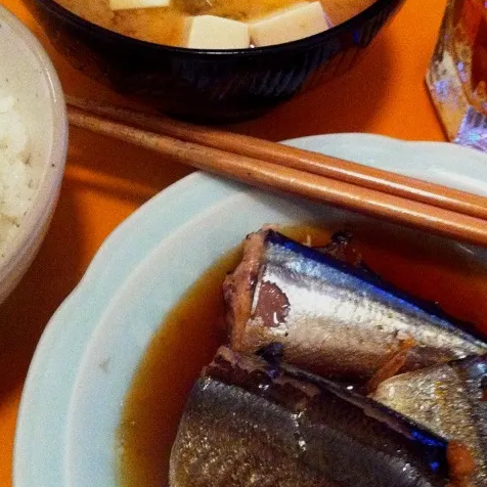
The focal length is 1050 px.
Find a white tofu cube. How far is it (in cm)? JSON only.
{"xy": [289, 25], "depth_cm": 27.3}
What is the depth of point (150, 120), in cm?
28.3
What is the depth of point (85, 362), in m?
0.251
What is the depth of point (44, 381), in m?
0.244
